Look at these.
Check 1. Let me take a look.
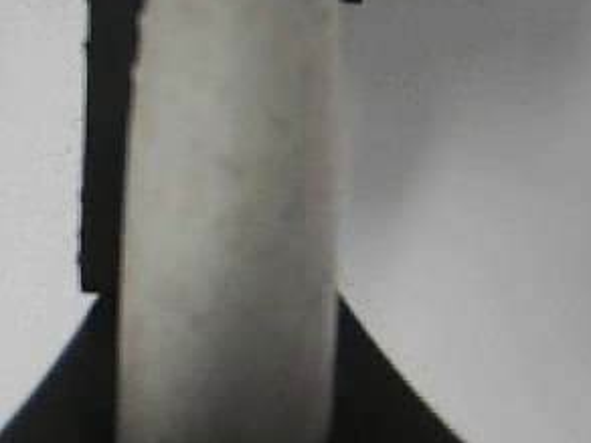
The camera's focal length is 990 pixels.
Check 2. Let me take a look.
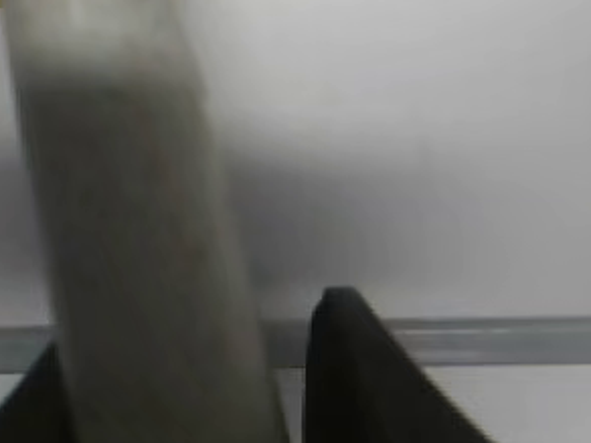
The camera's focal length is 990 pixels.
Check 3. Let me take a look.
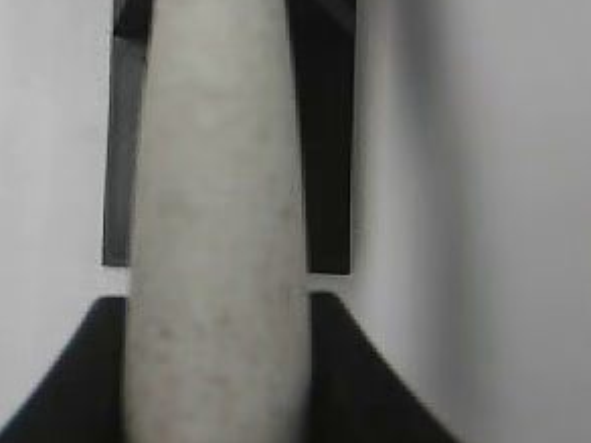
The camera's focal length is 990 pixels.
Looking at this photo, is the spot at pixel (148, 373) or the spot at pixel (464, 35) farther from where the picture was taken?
the spot at pixel (464, 35)
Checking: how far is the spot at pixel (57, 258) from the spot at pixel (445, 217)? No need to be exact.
12 centimetres
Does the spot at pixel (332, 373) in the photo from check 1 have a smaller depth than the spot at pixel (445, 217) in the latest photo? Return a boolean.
true
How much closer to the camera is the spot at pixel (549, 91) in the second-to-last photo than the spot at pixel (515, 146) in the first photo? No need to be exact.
9 centimetres
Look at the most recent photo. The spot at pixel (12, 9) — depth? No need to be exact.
30 centimetres
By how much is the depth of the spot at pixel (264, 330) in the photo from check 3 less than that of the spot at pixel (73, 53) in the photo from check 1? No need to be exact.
13 centimetres
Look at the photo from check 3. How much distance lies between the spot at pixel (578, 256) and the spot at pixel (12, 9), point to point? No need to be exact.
19 centimetres
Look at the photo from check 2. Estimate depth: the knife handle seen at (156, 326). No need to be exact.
9 centimetres
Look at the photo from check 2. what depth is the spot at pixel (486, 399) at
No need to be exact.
17 centimetres
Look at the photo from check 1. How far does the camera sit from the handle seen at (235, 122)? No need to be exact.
8 centimetres
